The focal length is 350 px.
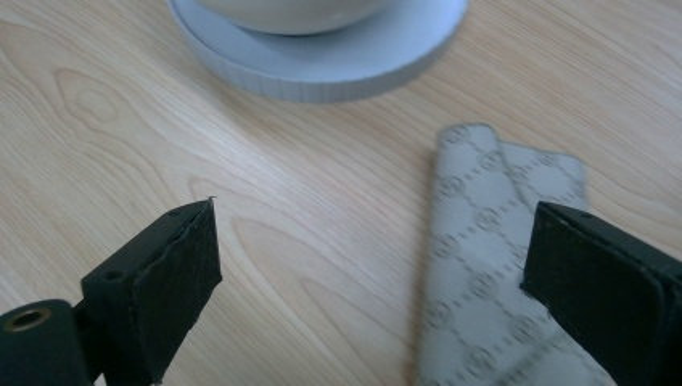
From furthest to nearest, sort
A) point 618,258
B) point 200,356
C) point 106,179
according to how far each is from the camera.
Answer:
1. point 106,179
2. point 200,356
3. point 618,258

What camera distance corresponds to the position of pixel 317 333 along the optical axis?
0.133 metres

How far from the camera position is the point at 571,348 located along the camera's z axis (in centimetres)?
11.0

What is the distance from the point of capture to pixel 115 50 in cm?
18.1

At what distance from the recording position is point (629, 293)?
63 mm

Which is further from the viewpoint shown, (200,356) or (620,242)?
(200,356)

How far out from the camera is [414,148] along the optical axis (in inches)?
6.49

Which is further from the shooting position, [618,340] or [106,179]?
[106,179]

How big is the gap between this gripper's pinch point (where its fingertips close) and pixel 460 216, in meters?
0.039

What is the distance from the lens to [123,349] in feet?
0.196

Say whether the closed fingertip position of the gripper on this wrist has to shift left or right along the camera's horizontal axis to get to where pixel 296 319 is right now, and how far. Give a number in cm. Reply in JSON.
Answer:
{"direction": "left", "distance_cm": 2.6}

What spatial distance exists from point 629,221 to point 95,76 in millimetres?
264

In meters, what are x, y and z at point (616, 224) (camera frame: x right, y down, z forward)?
(0.124, 0.014, 0.154)

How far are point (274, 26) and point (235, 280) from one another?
10.3 centimetres

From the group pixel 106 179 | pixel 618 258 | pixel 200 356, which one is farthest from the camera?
pixel 106 179

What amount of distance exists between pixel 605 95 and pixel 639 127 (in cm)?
2.3

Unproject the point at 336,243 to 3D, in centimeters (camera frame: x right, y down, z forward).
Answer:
(-0.1, 2.1, 14.6)

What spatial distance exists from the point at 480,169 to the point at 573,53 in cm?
11.7

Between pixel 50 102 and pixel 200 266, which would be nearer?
pixel 200 266

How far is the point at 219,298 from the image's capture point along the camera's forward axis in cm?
13.6

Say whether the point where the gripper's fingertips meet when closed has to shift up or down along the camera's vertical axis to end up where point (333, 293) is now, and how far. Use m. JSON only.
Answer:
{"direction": "down", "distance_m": 0.031}

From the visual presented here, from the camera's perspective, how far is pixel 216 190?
0.154 metres

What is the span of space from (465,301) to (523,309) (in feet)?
0.061

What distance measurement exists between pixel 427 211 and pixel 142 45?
0.169 meters

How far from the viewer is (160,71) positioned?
0.582 feet

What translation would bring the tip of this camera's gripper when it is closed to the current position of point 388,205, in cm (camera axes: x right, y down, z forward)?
(1.2, -0.3, 4.1)

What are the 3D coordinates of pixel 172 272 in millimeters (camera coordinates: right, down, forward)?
(-34, 16, 70)
